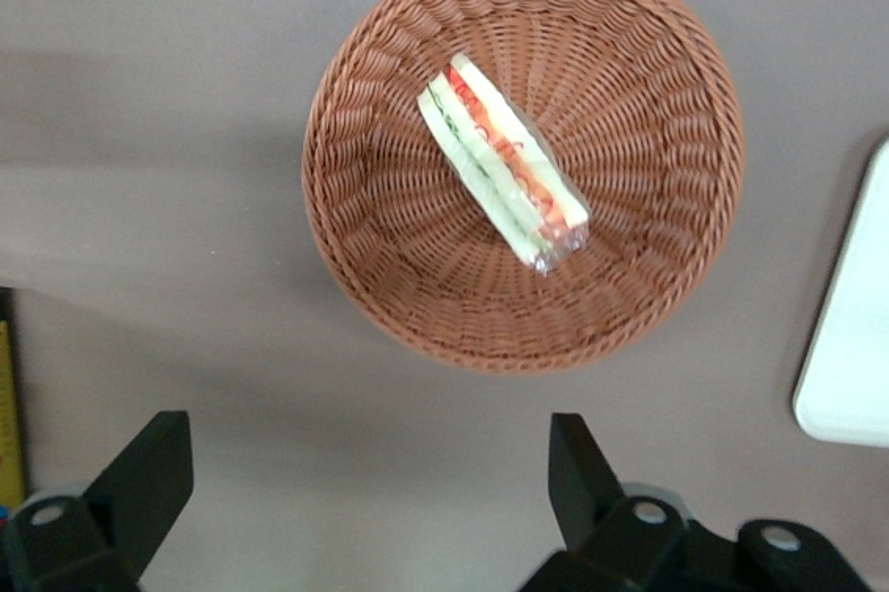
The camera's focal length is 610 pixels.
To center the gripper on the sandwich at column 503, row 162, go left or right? right
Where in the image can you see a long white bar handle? can't see any long white bar handle
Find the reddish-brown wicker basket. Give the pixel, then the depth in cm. column 369, row 219, 46.3 centimeters
